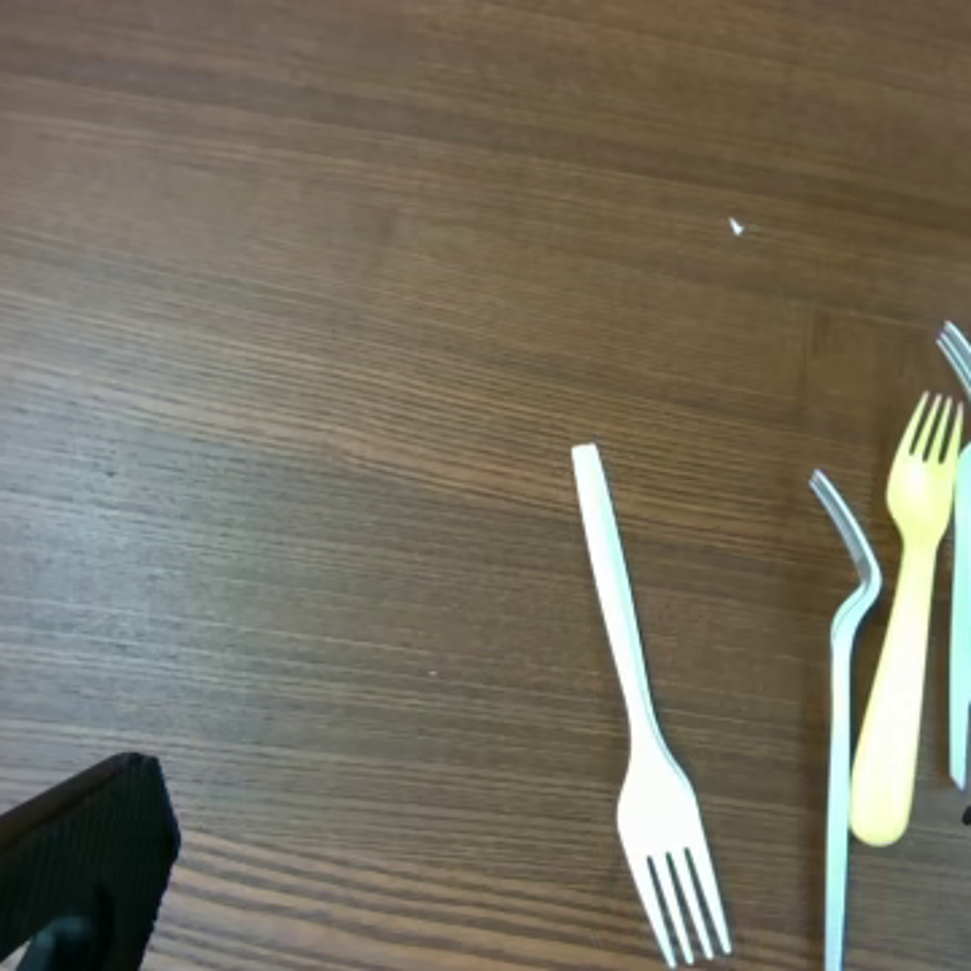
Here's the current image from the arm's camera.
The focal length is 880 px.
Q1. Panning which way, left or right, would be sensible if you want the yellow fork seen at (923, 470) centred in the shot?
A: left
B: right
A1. B: right

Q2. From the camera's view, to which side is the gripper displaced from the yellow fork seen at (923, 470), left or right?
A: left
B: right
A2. A: left

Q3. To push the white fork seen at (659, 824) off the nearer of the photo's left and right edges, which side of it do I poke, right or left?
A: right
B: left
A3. B: left

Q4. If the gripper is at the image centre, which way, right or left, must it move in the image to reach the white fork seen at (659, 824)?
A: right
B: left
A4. A: right

